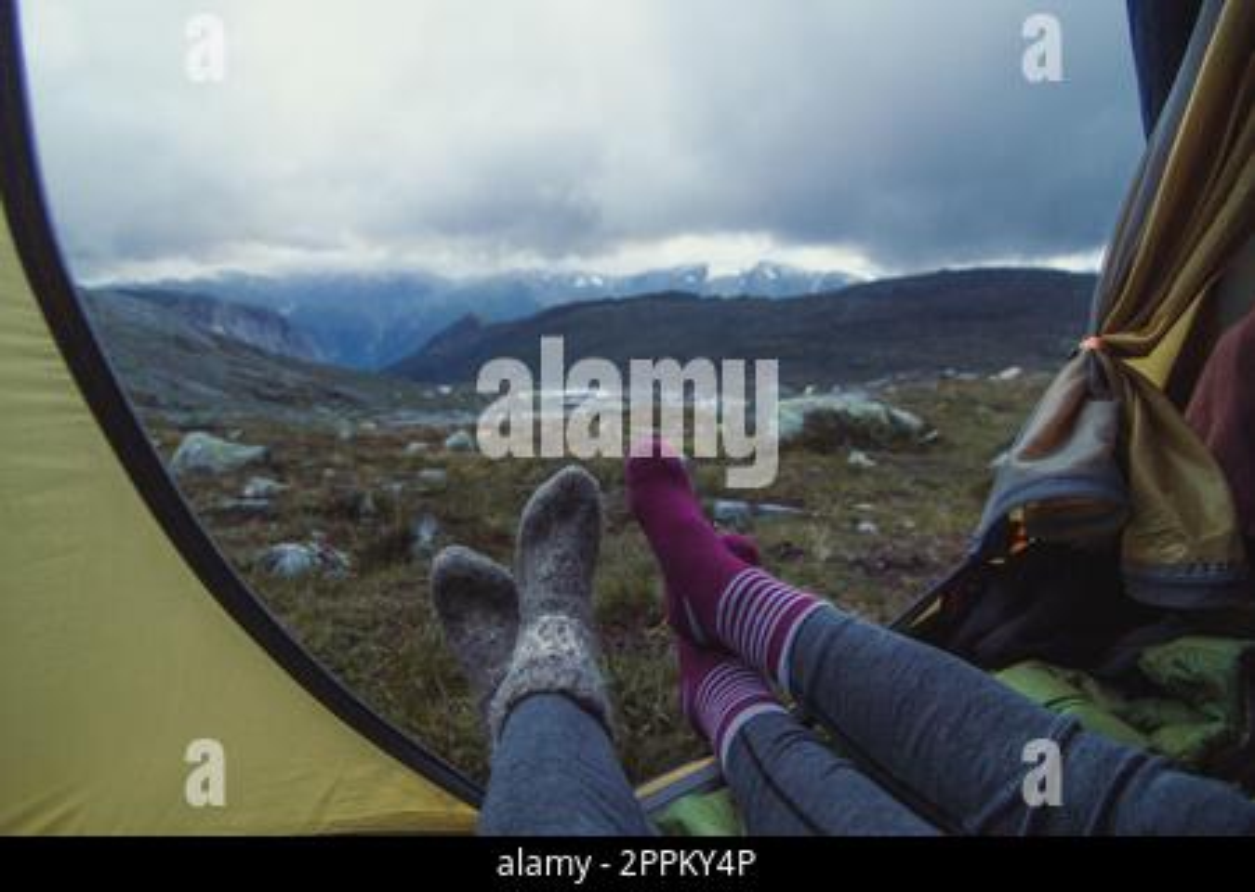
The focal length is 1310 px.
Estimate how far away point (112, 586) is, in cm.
122.0
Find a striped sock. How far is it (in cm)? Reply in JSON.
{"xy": [720, 695], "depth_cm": 126.6}
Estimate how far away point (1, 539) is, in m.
1.203
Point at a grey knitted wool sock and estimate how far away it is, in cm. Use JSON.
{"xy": [556, 600], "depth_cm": 136.9}
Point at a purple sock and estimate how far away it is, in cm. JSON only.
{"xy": [709, 570], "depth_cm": 135.3}
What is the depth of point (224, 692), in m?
1.244
